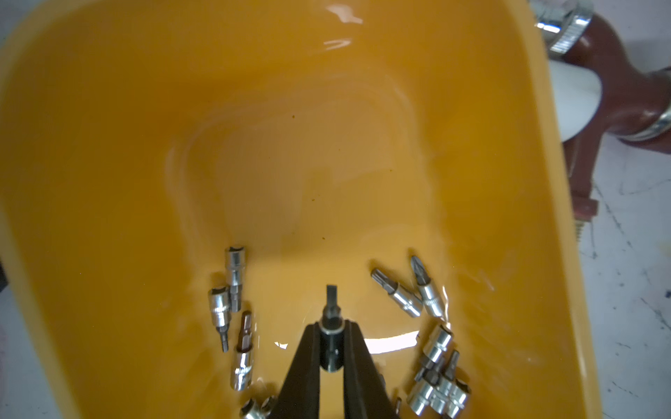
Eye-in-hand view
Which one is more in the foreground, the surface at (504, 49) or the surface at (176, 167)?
the surface at (504, 49)

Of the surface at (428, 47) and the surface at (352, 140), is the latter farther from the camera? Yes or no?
yes

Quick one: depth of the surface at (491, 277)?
10.6cm

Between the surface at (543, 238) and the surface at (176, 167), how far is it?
15.8cm

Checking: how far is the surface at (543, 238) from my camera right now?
7.6cm

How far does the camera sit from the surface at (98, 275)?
8.4cm

